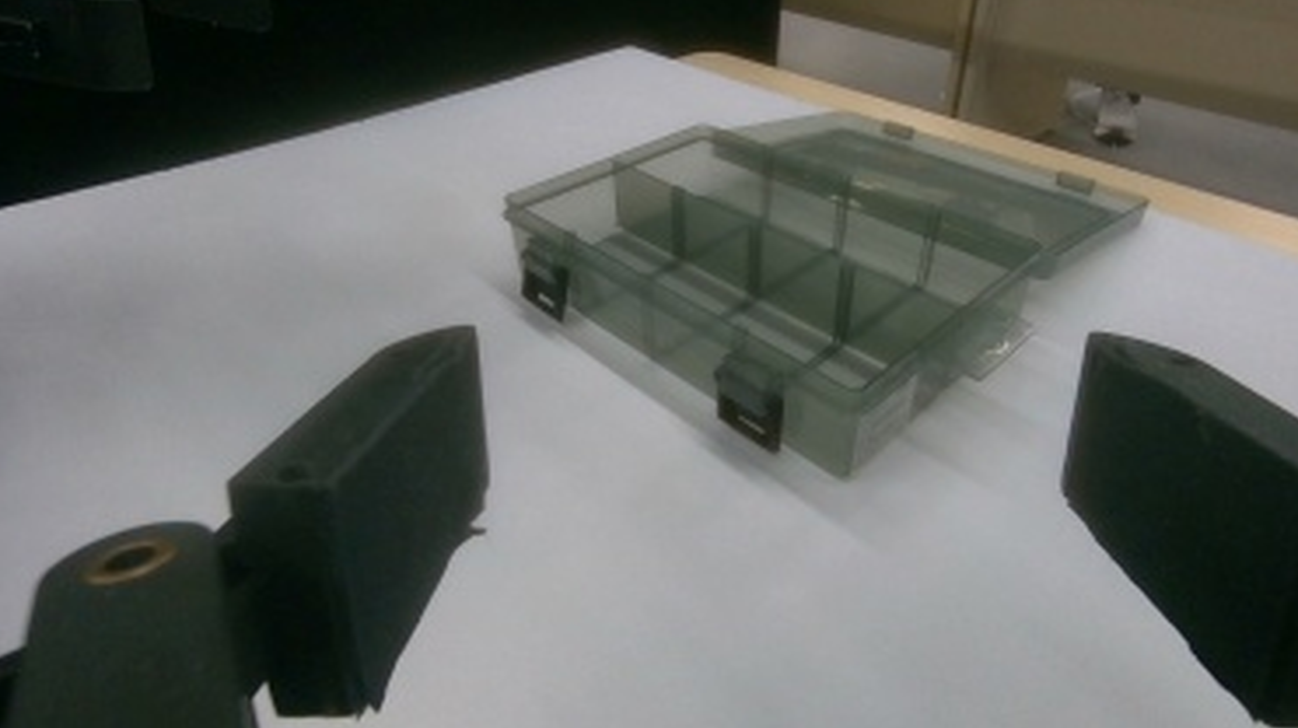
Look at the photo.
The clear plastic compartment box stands four centimetres high.
